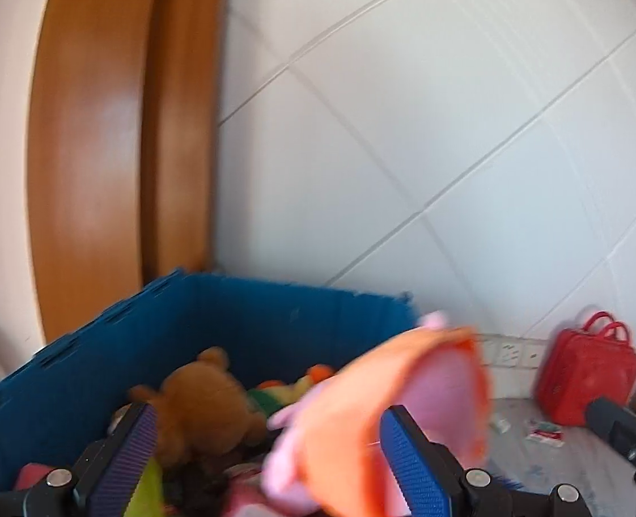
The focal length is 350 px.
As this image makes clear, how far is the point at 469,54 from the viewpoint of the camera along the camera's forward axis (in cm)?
61.6

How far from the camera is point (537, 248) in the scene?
70.0cm

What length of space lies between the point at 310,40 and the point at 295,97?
0.130 metres

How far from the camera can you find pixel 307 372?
1.879 feet

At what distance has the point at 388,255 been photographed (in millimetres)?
716

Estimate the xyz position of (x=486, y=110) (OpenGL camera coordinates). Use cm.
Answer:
(37.2, 32.9, -64.5)

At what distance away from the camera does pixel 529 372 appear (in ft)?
2.504

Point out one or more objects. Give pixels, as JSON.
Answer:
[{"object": "brown teddy", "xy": [203, 412]}, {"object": "blue crate", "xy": [51, 402]}, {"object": "orange dress", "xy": [356, 440]}]

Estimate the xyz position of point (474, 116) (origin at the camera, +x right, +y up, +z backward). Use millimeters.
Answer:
(339, 310, -649)

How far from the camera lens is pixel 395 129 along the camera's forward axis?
0.662 meters

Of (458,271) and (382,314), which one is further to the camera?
(458,271)

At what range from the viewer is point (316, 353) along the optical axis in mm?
569

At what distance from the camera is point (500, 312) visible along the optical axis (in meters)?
0.733

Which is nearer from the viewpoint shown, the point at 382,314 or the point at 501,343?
the point at 382,314

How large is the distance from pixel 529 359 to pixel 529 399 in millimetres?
104

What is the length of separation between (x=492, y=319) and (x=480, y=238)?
0.192m

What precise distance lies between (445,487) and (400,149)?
2.217 ft
